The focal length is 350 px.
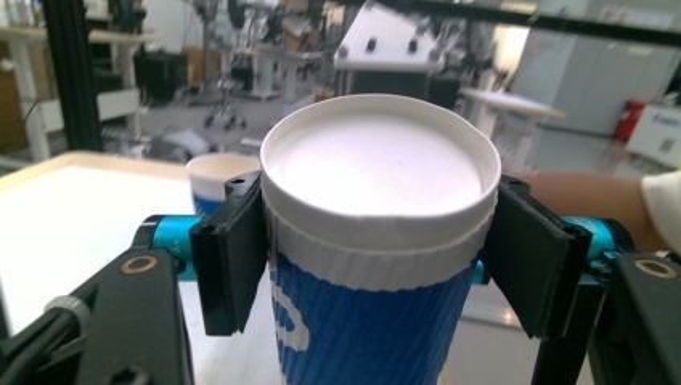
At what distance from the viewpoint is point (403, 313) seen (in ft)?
0.248

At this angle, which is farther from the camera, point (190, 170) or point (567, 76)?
point (567, 76)

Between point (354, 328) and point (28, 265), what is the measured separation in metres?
0.375

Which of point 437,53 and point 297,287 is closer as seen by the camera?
point 297,287

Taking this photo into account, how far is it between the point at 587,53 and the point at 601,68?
11.07 inches

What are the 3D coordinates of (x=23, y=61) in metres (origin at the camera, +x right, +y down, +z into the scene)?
(-1.518, -0.624, 1.657)

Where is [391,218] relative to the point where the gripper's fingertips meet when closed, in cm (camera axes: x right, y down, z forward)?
(0.0, -0.2, -4.7)

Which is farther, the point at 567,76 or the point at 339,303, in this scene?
the point at 567,76

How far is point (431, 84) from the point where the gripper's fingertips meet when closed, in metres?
0.102

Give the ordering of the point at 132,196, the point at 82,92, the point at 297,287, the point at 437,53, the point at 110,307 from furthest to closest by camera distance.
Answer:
the point at 82,92 → the point at 132,196 → the point at 437,53 → the point at 297,287 → the point at 110,307

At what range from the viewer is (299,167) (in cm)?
8.4

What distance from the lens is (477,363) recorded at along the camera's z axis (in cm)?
115.4

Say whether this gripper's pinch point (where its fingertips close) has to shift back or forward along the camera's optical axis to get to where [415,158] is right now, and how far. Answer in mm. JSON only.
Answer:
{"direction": "back", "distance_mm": 23}

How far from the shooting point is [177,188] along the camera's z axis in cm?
50.3

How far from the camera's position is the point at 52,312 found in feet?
0.208

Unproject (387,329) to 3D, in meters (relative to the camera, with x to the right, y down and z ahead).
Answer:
(0.010, 0.030, 0.077)

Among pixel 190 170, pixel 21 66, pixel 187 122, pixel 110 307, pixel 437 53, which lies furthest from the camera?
pixel 187 122

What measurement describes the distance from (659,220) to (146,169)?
2.125 ft

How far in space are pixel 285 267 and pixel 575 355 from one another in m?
0.068

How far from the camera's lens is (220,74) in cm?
414.0

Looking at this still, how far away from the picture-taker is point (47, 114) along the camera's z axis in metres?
1.799

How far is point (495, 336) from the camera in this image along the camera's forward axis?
1271 millimetres

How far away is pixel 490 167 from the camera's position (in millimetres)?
85

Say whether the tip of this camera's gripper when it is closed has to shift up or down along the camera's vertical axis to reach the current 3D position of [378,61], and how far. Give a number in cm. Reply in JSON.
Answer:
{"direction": "up", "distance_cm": 7.3}

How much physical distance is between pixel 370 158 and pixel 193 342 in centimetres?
24.2

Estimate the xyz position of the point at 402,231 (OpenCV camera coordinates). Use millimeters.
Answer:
(12, 8, 68)

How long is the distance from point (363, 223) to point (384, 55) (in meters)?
0.135
